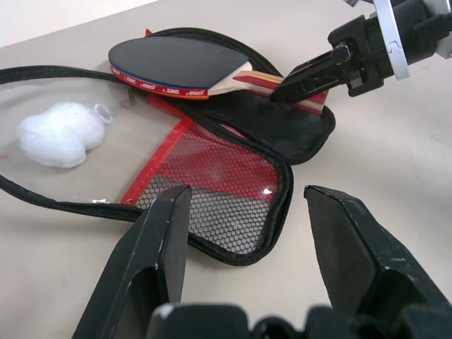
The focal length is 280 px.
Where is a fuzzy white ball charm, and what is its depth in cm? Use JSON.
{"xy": [57, 137], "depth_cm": 19.4}
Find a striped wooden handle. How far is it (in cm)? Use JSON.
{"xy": [263, 84], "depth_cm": 27.9}
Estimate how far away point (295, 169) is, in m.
0.257
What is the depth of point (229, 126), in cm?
27.0
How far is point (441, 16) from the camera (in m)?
0.184
